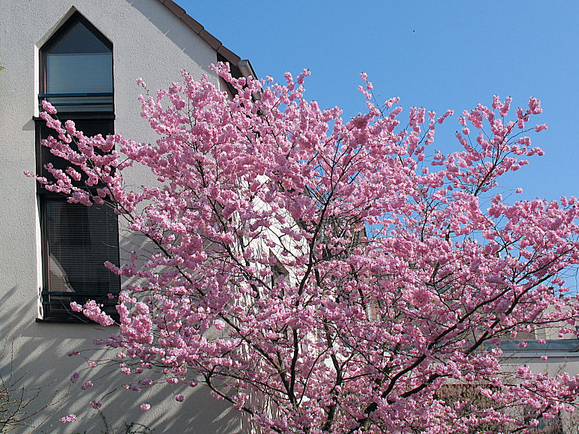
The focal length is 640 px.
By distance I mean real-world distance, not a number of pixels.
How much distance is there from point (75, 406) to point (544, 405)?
18.5 ft

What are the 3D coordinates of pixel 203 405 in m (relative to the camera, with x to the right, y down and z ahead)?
(-1.05, 2.32, 7.88)

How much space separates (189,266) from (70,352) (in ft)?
7.67

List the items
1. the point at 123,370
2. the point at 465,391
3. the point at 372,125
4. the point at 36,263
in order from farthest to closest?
the point at 465,391
the point at 36,263
the point at 123,370
the point at 372,125

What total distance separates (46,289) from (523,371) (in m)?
6.17

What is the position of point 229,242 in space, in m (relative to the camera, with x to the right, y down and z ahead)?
(-0.62, 0.26, 6.58)

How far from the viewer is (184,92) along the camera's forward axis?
7.96 meters

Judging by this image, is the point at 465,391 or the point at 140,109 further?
the point at 465,391

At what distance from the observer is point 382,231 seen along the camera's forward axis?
872 cm

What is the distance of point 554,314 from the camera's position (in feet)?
22.4

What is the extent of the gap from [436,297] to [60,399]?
16.6 ft

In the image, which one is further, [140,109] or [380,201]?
[140,109]

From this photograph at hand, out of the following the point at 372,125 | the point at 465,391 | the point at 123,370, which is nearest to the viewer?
the point at 372,125

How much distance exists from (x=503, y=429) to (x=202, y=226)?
6.24 metres

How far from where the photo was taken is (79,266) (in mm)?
8765

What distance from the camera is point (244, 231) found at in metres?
7.02

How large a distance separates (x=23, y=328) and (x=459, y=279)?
224 inches

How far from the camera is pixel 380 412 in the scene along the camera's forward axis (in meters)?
6.23

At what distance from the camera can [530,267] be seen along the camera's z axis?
19.4 ft

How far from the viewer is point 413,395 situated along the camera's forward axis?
268 inches

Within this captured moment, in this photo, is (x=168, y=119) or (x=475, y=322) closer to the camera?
(x=475, y=322)

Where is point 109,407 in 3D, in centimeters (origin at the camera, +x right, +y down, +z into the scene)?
(-227, 240, 809)

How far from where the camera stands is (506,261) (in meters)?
5.69
